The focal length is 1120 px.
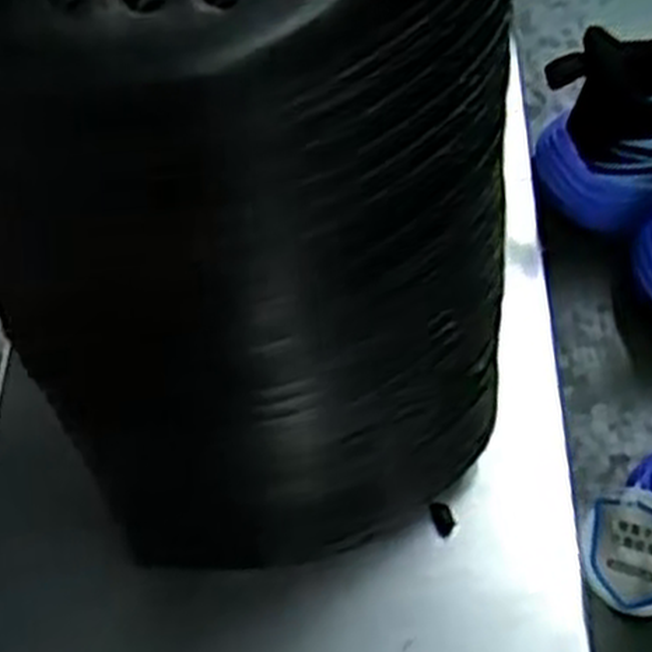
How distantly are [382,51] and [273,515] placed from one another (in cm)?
19.7

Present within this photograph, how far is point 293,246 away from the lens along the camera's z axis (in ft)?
0.954

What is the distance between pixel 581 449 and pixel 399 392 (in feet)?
0.478

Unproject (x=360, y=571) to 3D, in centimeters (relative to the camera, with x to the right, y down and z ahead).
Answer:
(1.3, 9.5, 42.8)

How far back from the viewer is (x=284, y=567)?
42.5 cm

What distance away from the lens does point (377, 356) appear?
34.2cm

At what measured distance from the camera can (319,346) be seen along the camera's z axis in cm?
32.7

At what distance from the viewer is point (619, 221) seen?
21.04 inches

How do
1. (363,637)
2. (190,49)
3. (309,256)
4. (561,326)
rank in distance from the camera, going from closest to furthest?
1. (190,49)
2. (309,256)
3. (363,637)
4. (561,326)

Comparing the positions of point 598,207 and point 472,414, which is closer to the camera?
point 472,414

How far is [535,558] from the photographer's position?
0.437m

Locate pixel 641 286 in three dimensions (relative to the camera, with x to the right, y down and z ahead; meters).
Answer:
(0.146, -0.018, 0.524)

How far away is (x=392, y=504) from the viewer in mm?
416

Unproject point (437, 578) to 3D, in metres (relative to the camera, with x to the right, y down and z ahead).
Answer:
(0.043, 0.097, 0.426)

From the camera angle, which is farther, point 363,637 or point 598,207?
point 598,207

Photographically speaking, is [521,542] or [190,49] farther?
[521,542]

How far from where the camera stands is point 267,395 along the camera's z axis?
1.123 feet

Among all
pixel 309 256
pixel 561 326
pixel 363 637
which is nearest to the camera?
pixel 309 256

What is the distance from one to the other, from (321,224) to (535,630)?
0.206 meters

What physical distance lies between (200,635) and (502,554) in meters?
0.121

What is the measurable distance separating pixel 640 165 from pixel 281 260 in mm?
287

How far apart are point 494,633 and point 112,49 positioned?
0.264m

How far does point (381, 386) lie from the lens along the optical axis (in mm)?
357
